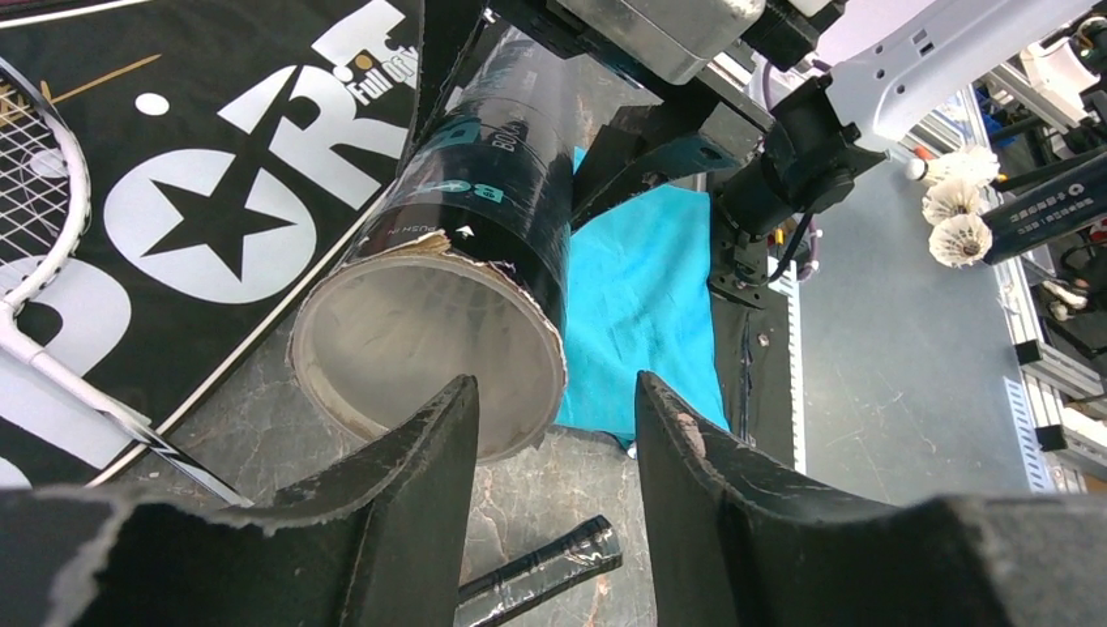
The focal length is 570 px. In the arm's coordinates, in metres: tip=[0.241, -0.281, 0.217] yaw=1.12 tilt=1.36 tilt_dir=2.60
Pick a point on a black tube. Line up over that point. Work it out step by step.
Black tube: pixel (582, 555)
Spot straight below the gripper: (555, 385)
Gap right in the image ≈ 0.085 m
Gap up in the image ≈ -0.032 m
Image right, in the arm's axes = (cos(yaw), sin(yaw)) = (cos(1.12), sin(1.12)) = (0.436, 0.900)
Image up, in the arm's axes = (-sin(yaw), cos(yaw)) = (-0.900, 0.436)
Move = gap right × image right + gap up × image up = 0.085 × (0.436, 0.900) + (-0.032) × (-0.900, 0.436) = (0.066, 0.063) m
New position = tip + move = (0.241, -0.281) + (0.066, 0.063) = (0.307, -0.218) m
Length of the move = √(0.066² + 0.063²) = 0.091 m
Lined up before moving (within 0.02 m)? 0.091 ≥ 0.02, so no
